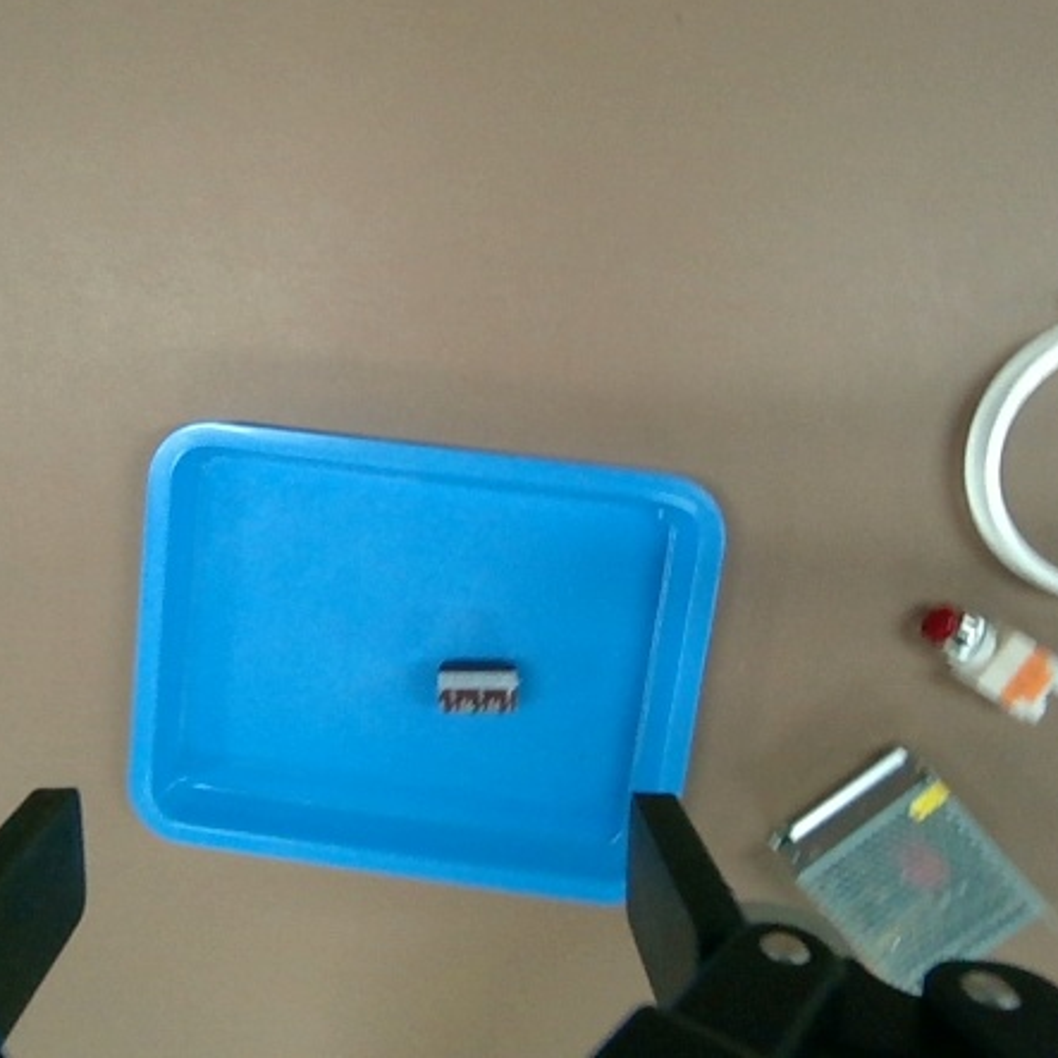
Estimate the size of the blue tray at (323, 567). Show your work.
Actual size ≈ 33.2 cm
Edge pixels: (139, 630), (698, 696)
Size in the image = sqrt((698 - 139)^2 + (696 - 630)^2) = 563 px
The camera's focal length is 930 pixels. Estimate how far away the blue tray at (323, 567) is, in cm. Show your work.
Distance from the camera = focal length * actual size / size in the image = 930 * 33.2 / 563 = 54.8 cm
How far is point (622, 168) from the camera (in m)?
0.53
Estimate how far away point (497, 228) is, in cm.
53.6
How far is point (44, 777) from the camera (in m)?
0.60
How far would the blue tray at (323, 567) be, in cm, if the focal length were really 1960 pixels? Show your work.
Distance from the camera = focal length * actual size / size in the image = 1960 * 33.2 / 563 = 115.6 cm
